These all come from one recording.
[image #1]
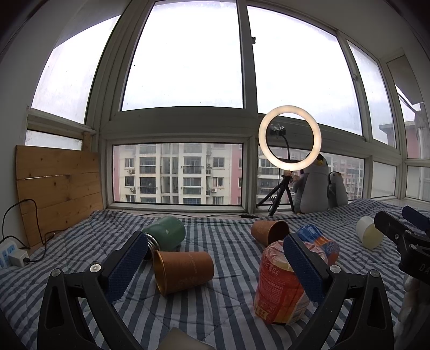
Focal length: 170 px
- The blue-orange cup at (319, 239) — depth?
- about 26.5cm
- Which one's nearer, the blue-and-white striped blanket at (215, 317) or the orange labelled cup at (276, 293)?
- the orange labelled cup
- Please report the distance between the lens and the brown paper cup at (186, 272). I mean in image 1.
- about 20.7cm
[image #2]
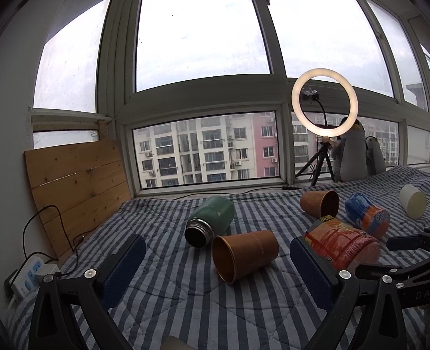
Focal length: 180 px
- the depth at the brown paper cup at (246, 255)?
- about 20.6cm
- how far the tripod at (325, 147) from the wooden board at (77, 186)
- about 85.5cm
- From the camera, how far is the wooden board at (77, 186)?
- about 40.3cm
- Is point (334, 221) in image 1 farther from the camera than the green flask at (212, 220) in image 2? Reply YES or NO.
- YES
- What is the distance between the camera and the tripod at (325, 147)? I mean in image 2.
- about 57.0cm
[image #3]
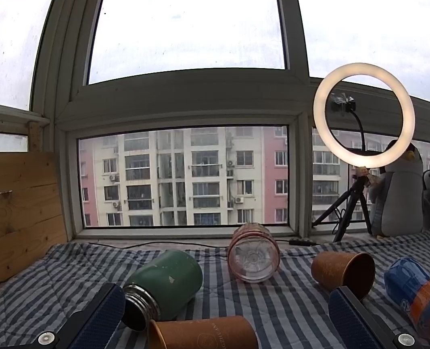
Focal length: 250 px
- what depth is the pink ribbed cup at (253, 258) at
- about 36.7cm
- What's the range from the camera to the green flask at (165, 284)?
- about 26.1cm
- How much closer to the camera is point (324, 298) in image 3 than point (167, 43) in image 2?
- 31.0cm
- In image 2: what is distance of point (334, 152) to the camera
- about 62.1cm
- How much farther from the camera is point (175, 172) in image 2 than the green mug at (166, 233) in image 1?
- 44.3cm
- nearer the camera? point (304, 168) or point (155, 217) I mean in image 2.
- point (155, 217)
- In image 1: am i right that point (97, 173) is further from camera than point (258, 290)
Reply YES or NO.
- YES
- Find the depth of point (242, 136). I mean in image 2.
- about 71.0cm
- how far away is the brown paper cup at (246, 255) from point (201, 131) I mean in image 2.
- about 59.0cm
